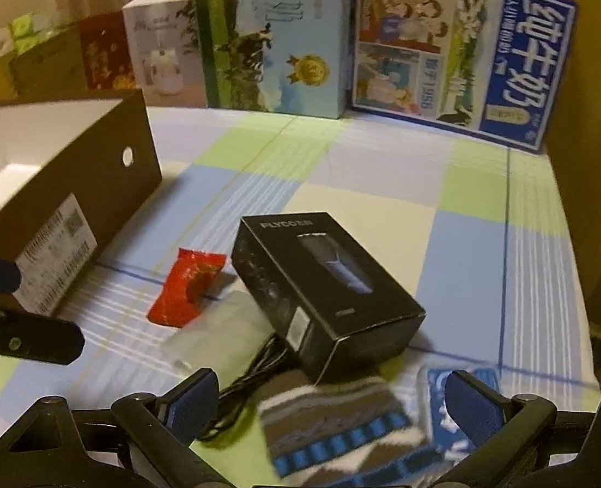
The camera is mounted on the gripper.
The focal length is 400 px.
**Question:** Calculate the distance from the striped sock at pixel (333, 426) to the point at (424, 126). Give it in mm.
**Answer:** 451 millimeters

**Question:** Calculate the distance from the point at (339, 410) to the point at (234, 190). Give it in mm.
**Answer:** 281 millimeters

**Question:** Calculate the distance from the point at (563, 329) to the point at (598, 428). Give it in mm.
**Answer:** 281 millimeters

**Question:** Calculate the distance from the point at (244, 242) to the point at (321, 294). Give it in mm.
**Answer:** 80 millimeters

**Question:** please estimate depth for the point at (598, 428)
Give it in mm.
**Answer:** 60 millimeters

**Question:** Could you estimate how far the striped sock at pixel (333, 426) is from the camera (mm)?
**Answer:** 218 millimeters

